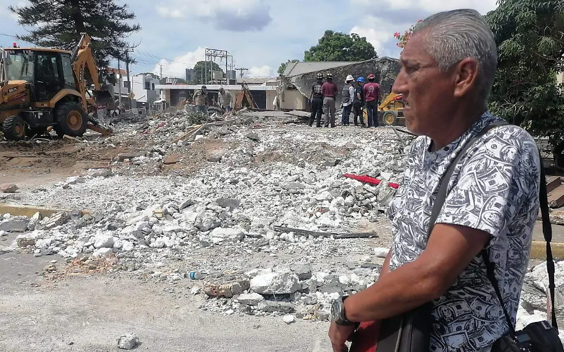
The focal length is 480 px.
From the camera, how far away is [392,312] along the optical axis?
1.19m

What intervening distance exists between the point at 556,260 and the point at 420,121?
13.3ft

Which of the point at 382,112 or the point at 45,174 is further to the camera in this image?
the point at 382,112

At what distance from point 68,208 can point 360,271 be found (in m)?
4.64

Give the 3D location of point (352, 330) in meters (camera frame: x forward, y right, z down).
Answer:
(1.37, 0.20, 0.44)

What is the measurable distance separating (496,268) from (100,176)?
9.46 meters

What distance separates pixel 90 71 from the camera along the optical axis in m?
17.2

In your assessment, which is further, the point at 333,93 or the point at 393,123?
the point at 393,123

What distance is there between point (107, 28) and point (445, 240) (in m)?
27.9

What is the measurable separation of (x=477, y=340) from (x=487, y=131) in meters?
0.54

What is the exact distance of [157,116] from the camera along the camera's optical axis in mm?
21999

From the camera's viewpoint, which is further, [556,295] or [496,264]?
[556,295]

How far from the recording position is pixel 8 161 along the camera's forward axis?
1187 cm

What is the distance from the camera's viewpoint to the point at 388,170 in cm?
832

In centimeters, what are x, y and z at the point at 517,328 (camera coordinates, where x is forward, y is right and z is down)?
(317, 158, 102)

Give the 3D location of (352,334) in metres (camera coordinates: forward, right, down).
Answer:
(1.42, 0.21, 0.47)

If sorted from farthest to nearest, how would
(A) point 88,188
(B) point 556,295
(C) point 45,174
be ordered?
(C) point 45,174 → (A) point 88,188 → (B) point 556,295

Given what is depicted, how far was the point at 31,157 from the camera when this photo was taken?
40.1 feet

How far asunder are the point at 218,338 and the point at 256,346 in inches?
11.9

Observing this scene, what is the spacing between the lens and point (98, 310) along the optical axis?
3950 millimetres

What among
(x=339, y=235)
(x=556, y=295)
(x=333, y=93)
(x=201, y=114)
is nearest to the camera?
(x=556, y=295)

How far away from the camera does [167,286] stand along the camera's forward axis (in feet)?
14.4

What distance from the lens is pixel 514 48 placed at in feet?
26.3
